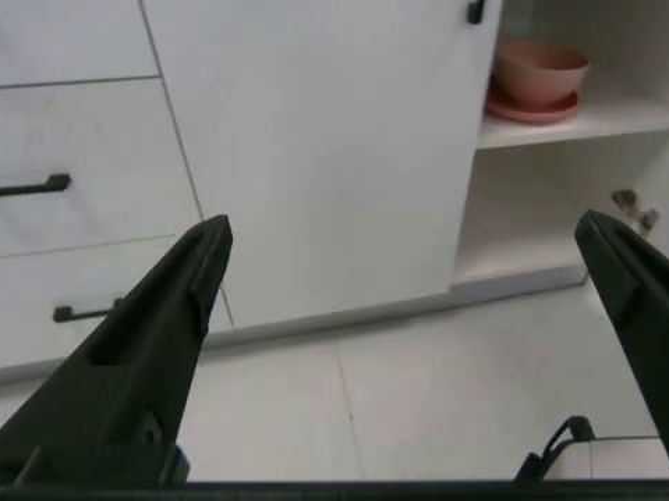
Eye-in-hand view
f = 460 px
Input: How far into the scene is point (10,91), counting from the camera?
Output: 49.7 centimeters
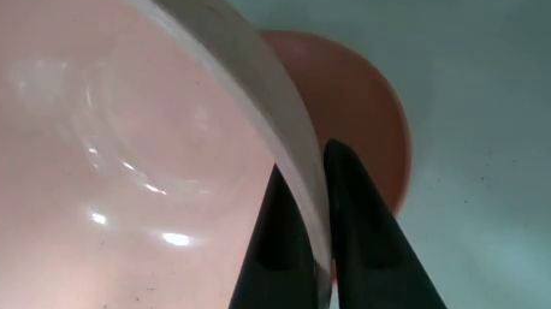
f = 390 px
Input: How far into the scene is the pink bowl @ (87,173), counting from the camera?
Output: 15.8 centimeters
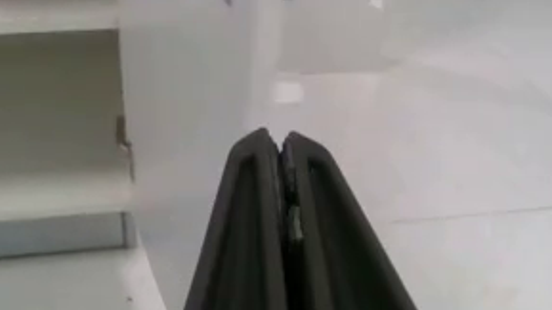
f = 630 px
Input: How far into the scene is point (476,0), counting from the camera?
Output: 174.1 centimeters
